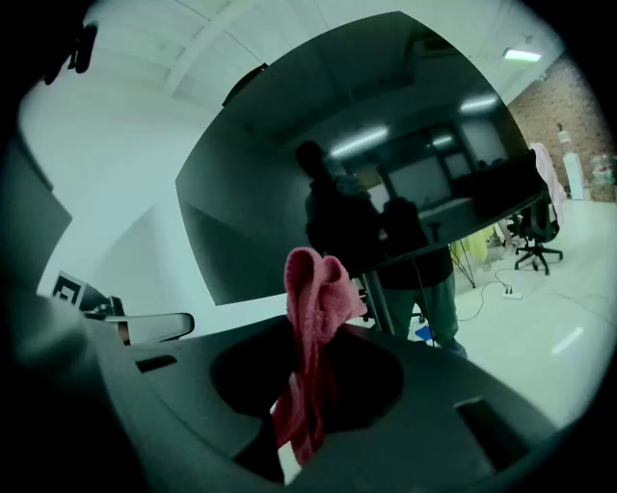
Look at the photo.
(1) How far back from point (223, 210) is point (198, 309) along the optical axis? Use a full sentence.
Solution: The distance from the camera to point (198, 309) exceeds that to point (223, 210) by 0.145m.
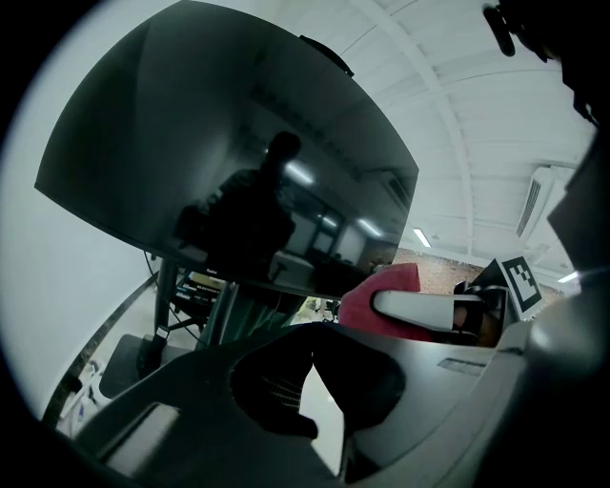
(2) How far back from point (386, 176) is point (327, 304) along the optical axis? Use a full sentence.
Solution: The distance from the camera to point (327, 304) exceeds that to point (386, 176) by 1.798m.
